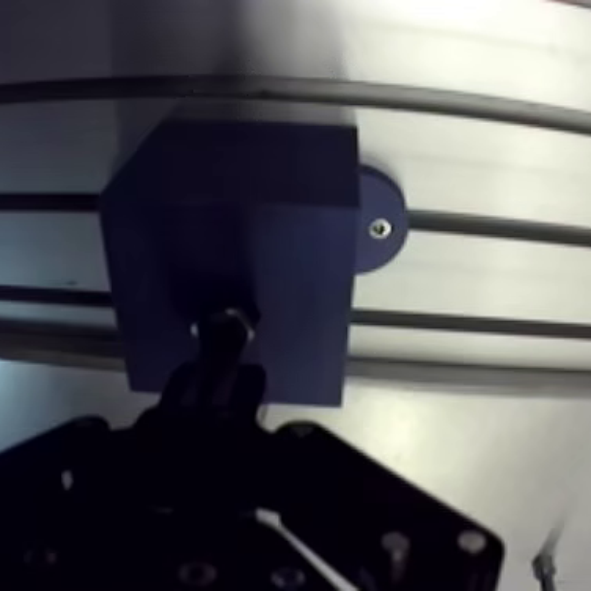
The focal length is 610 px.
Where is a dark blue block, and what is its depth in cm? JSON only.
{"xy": [230, 201], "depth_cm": 15.9}
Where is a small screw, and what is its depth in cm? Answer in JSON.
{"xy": [379, 228], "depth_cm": 23.4}
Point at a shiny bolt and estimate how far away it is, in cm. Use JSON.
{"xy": [472, 538], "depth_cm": 9.6}
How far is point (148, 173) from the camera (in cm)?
17.3
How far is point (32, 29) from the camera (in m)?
0.191
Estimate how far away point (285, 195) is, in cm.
16.3
